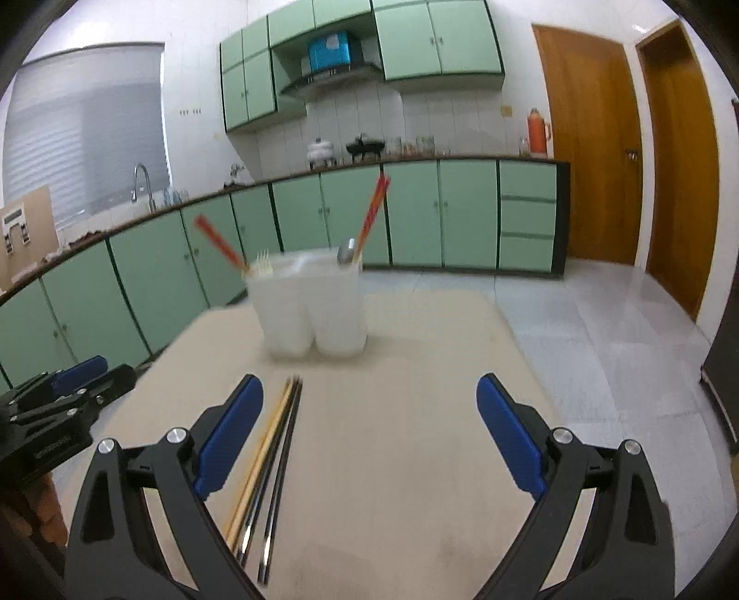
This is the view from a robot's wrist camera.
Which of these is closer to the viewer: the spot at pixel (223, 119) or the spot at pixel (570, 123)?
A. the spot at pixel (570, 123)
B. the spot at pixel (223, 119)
A.

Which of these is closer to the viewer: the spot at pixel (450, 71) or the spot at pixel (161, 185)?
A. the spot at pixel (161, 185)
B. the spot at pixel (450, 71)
B.

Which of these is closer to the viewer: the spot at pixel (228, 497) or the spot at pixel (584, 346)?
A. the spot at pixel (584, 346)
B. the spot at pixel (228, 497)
B.

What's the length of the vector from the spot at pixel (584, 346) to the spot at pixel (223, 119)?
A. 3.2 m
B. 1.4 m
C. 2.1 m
A.

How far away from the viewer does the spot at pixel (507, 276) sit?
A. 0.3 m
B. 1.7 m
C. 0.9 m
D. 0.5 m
B.

